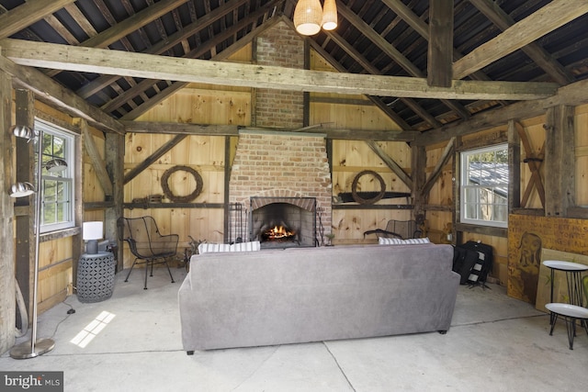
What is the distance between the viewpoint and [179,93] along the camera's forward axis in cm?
608

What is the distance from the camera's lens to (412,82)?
3.71 m

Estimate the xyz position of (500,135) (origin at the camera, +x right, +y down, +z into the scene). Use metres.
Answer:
(3.19, -0.94, 4.88)

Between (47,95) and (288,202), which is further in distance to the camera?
(288,202)

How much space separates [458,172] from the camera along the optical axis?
5.76 meters

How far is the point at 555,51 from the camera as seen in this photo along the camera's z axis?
12.2 feet

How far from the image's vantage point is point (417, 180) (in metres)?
6.82

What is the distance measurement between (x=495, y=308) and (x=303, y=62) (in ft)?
17.5

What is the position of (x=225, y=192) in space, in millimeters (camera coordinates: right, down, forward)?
(-1355, -73, 6246)

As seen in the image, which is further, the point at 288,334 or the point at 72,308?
the point at 72,308

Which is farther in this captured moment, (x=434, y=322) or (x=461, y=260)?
(x=461, y=260)

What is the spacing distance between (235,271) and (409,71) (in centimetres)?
413

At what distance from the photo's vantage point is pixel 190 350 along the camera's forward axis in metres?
2.70

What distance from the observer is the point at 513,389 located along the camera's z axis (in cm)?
224

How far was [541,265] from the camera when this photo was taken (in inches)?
153

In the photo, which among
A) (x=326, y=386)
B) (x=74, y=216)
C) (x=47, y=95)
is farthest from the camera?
(x=74, y=216)

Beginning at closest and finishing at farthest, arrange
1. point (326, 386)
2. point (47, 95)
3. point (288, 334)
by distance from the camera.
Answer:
point (326, 386), point (288, 334), point (47, 95)

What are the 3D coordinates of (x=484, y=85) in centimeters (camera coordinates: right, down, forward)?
(229, -132, 379)

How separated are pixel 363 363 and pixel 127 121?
558cm

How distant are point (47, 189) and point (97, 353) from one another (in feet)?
7.87

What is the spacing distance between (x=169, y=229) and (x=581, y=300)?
6120 millimetres

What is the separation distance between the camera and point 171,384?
2291mm

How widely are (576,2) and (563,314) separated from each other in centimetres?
263
